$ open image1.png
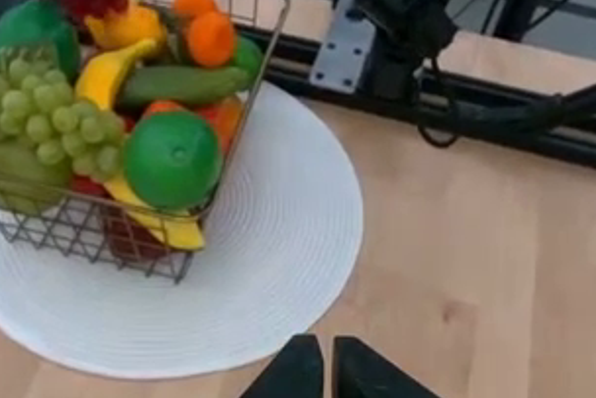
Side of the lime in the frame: left.
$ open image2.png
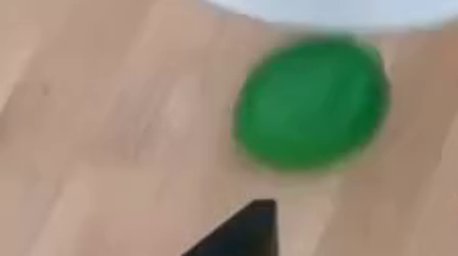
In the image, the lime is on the right.
